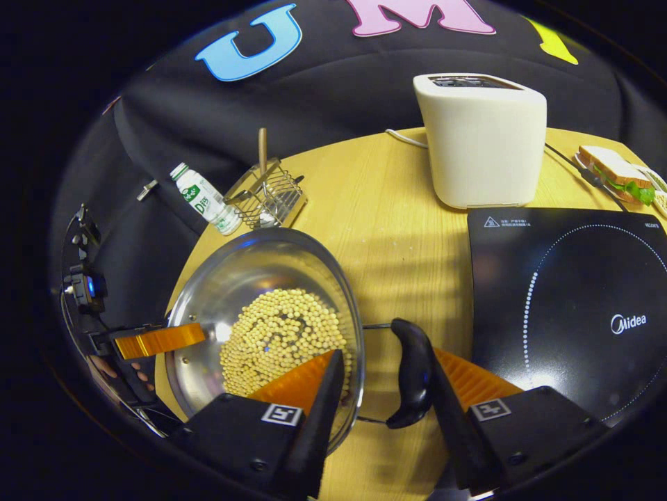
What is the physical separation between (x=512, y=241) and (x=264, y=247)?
24.2 cm

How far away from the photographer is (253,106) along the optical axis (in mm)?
475

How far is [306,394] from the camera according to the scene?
0.296ft

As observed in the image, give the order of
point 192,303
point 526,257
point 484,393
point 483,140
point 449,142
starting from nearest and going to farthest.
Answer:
point 484,393 → point 526,257 → point 483,140 → point 449,142 → point 192,303

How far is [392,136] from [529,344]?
1.663 ft

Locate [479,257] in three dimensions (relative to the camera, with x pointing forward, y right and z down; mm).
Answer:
(149, 114, 6)

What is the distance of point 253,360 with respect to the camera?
8.50 inches

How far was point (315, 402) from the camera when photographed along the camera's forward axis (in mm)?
83

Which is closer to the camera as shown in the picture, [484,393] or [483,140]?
[484,393]

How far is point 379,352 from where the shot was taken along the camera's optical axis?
0.623ft

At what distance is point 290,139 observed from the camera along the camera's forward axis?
588mm

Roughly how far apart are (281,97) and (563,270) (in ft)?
2.27

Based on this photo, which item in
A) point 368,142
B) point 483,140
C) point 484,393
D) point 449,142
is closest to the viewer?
point 484,393

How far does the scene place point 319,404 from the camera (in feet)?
0.27

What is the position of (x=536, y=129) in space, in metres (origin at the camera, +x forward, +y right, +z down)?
(0.112, 0.181, -0.138)

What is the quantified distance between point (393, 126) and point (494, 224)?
51.8cm

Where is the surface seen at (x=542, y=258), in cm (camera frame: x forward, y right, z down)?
(11.9, 16.1, 0.6)

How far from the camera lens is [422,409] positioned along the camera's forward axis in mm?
89

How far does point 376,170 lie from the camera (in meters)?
0.37

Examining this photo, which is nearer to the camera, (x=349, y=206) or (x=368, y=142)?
(x=349, y=206)

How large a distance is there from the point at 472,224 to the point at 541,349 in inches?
5.27

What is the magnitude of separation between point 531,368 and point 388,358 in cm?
12.9
